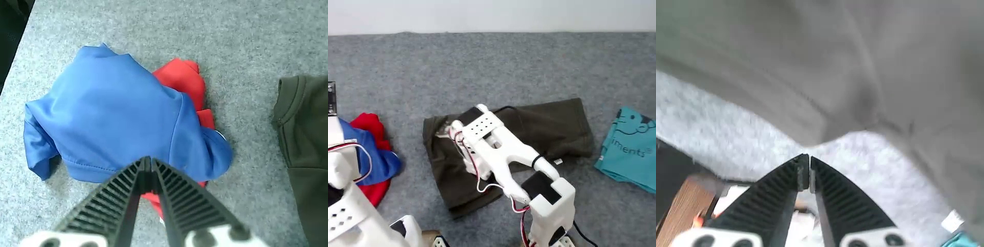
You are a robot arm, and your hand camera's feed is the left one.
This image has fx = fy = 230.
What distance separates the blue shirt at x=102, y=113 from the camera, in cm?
26.1cm
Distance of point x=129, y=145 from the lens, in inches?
10.2in
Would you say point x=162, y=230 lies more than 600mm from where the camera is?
nope
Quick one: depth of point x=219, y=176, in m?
0.268m
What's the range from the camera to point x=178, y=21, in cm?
36.2cm
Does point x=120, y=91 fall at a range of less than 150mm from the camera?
nope
